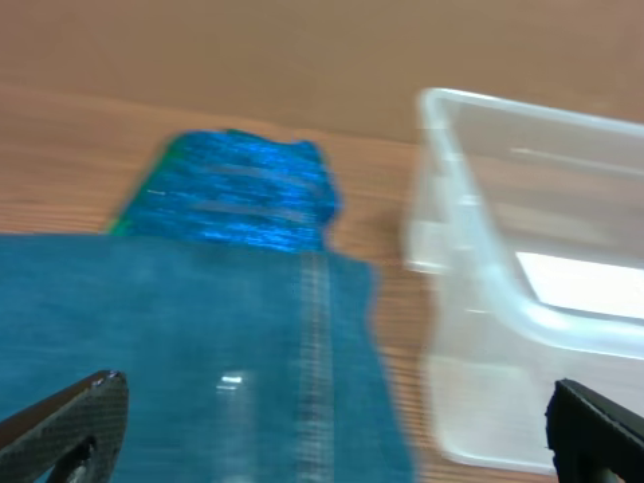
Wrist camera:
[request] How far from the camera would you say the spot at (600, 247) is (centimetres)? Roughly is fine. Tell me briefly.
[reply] The distance from the camera to the spot at (600, 247) is 44 centimetres.
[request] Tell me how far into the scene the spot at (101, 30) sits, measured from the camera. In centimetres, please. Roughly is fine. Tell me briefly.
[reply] The camera is separated from the spot at (101, 30) by 55 centimetres.
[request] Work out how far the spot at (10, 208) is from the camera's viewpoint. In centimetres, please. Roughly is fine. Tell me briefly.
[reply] Measured from the camera, the spot at (10, 208) is 38 centimetres away.
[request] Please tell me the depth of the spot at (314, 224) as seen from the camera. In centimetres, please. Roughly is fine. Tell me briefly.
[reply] The spot at (314, 224) sits 42 centimetres from the camera.
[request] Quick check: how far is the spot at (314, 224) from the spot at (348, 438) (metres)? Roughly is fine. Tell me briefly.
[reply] The distance of the spot at (314, 224) from the spot at (348, 438) is about 0.21 metres.
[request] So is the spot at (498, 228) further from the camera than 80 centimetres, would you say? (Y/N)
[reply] N
